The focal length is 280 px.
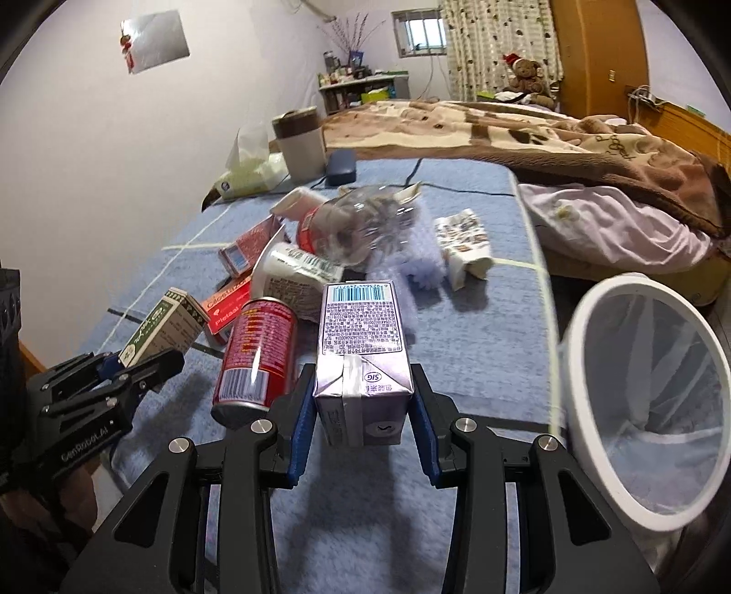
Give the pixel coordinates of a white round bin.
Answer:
(648,393)

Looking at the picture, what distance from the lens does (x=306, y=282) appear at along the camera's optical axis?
0.643 ft

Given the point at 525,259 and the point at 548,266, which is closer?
the point at 525,259

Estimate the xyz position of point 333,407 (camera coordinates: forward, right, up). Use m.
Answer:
(0.101, -0.009, -0.040)

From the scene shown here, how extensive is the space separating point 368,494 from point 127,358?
17.6cm

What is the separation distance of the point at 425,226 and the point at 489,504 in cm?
22.2

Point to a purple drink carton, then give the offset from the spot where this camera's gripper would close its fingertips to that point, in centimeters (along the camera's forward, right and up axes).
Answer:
[361,328], offset (-0.9, 0.0, 2.5)

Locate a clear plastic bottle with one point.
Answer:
(361, 224)

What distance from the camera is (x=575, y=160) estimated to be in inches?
16.35

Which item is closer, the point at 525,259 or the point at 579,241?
the point at 525,259

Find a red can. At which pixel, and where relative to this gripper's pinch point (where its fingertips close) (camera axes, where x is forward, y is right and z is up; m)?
(258,357), offset (0.028, -0.060, 0.004)

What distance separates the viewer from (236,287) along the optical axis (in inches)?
10.31

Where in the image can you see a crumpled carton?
(464,248)

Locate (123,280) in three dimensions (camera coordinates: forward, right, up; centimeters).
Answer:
(98.6, -111.1, 10.7)

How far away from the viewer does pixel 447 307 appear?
217 mm

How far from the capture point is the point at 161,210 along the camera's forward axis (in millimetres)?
1112

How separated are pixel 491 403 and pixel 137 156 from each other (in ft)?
5.09

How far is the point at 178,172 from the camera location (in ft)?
3.75

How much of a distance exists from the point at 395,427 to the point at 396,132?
974mm

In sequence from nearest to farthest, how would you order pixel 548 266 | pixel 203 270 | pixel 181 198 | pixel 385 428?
1. pixel 385 428
2. pixel 203 270
3. pixel 548 266
4. pixel 181 198

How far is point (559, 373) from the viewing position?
0.15m

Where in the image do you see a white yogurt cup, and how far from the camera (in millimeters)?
(292, 274), 194 millimeters

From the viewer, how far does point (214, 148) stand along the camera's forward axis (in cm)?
130.4
